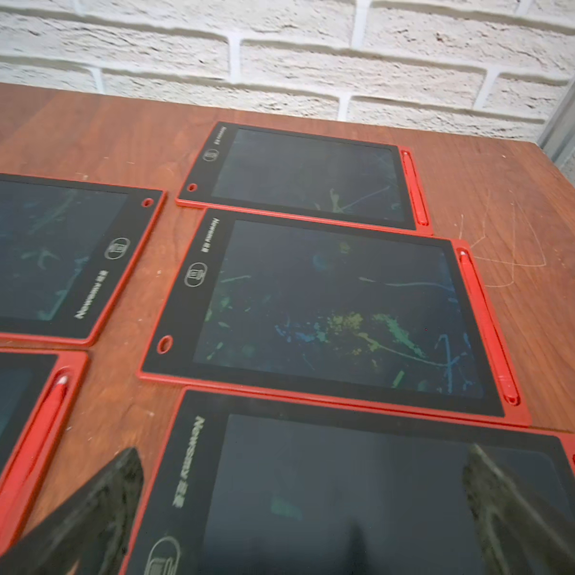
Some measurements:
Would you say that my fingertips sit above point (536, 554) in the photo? Yes.
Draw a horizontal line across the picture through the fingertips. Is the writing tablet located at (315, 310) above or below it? In the picture, the writing tablet located at (315, 310) is above the fingertips.
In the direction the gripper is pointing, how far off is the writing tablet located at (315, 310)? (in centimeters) Something like 11.7 centimeters.
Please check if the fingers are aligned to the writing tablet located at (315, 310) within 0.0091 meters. No.
